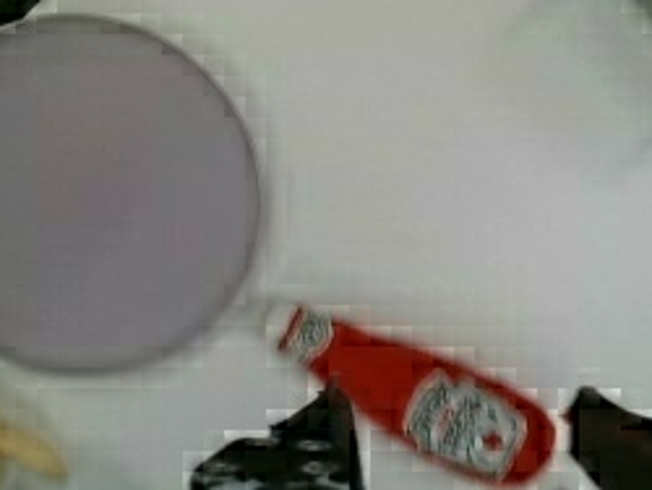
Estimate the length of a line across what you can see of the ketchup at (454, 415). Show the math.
True span ≈ 18.2 cm
Opposite edges: (288, 332), (545, 460)
Span in pixels = √((545 - 288)² + (460 - 332)²) = 287 px
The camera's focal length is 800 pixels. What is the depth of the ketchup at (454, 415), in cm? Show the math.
Distance from the camera = focal length · true span / span in pixels = 800 · 18.2 / 287 = 50.7 cm
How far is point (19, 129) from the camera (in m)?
0.511
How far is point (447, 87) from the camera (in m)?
0.564
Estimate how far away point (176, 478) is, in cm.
53.1
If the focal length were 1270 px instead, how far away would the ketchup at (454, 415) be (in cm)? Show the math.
Distance from the camera = focal length · true span / span in pixels = 1270 · 18.2 / 287 = 80.5 cm
